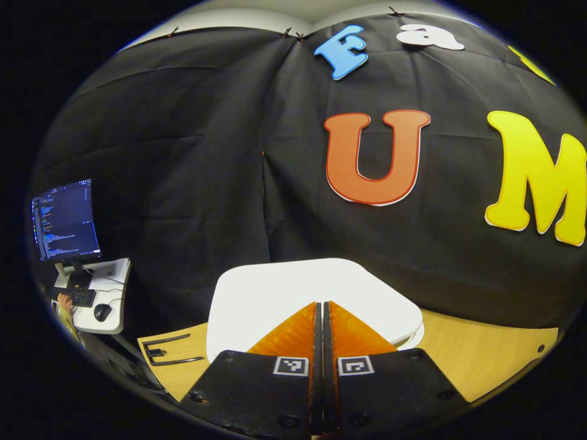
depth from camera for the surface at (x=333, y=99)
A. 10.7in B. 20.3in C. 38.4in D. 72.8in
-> B. 20.3in
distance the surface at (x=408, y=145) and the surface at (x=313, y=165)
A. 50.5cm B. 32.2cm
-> B. 32.2cm
